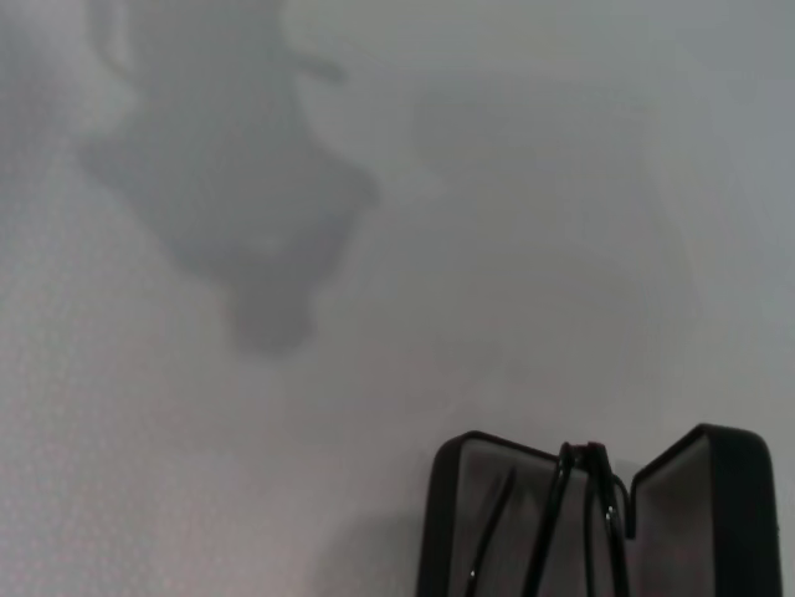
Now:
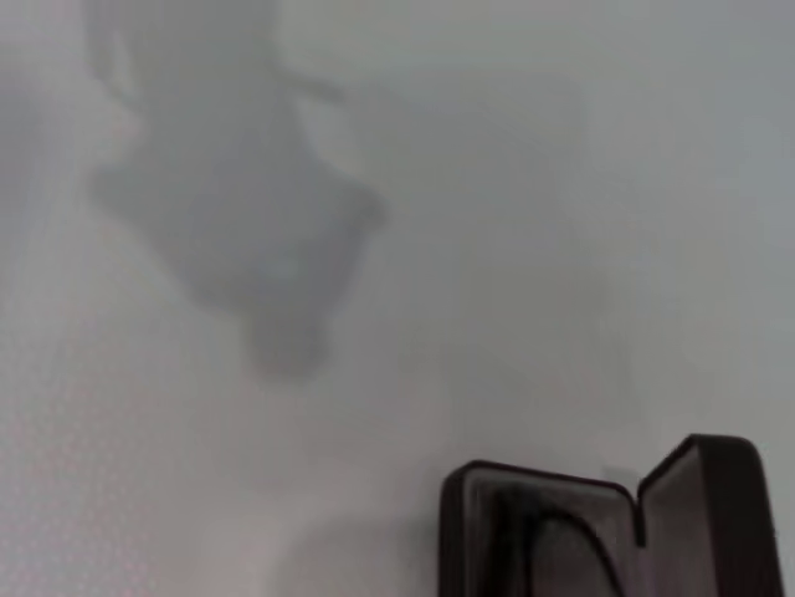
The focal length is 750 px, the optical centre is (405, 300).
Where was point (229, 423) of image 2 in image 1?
[216, 402]
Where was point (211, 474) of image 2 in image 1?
[195, 451]
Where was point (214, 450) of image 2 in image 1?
[199, 428]
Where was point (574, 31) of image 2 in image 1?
[602, 29]
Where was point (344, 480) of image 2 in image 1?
[329, 466]
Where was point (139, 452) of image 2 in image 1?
[125, 424]
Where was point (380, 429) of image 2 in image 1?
[369, 418]
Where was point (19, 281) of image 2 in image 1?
[19, 251]
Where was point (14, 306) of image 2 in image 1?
[12, 275]
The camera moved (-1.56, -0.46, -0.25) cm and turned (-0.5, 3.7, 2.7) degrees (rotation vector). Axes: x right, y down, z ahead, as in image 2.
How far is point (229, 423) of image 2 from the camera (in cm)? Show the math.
In image 1: (216, 402)
Lens distortion: small
With the camera's turn undone = (216, 402) rotated by (0.5, -3.7, -2.7) degrees = (169, 407)
Shift in x = 169 - 229 = -60 px
Pixels from centre = 169 - 405 = -236 px
Depth = (focal length × move right - pixels from centre × move ahead) / shift = (750 × (-1.56) - (-236) × (-0.25)) / (-60) = (-1170 - 59) / (-60) = -1229 / (-60) = 20.5 cm
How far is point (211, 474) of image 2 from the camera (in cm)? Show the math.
In image 1: (195, 451)
Lens distortion: small
With the camera's turn undone = (195, 451) rotated by (0.5, -3.7, -2.7) degrees = (150, 458)
Shift in x = 150 - 211 = -61 px
Pixels from centre = 150 - 405 = -255 px
Depth = (focal length × move right - pixels from centre × move ahead) / shift = (750 × (-1.56) - (-255) × (-0.25)) / (-61) = (-1170 - 63.75) / (-61) = -1233.75 / (-61) = 20.2 cm
